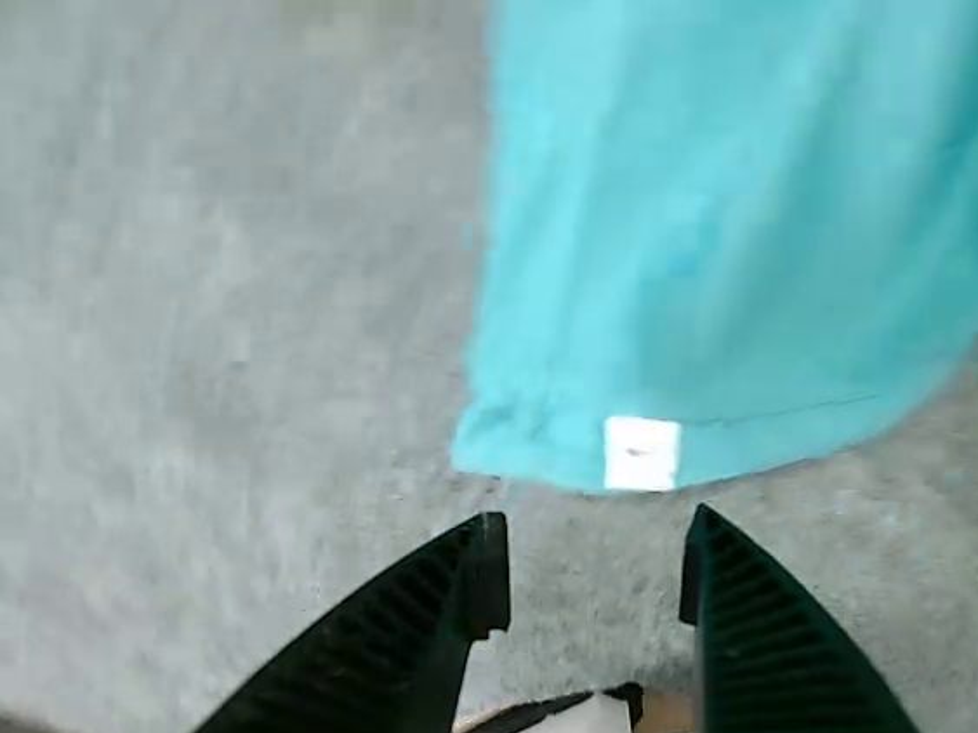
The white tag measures 0.017 m across.
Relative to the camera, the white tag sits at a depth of 0.192 m.
